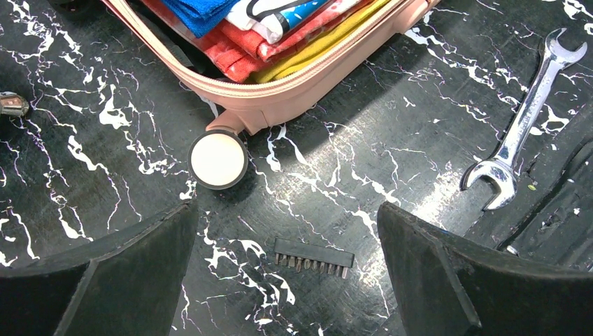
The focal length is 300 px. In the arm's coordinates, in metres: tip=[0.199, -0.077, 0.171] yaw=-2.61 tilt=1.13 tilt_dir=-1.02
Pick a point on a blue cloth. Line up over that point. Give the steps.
Blue cloth: at (201, 14)
Spot straight below the gripper: (293, 227)
Offset right in the image ≈ -0.069 m
Offset up in the image ≈ 0.153 m
Image right, in the arm's axes = (cos(yaw), sin(yaw)) = (cos(-2.61), sin(-2.61)) = (-0.862, -0.507)
Image up, in the arm's axes = (-sin(yaw), cos(yaw)) = (0.507, -0.862)
Move = offset right × image right + offset up × image up = -0.069 × (-0.862, -0.507) + 0.153 × (0.507, -0.862) = (0.137, -0.097) m
Target = tip + move = (0.199, -0.077) + (0.137, -0.097) = (0.336, -0.174) m
Distance to move = √(0.137² + (-0.097)²) = 0.168 m
Lined up before moving (within 0.02 m)? 0.168 ≥ 0.02, so no
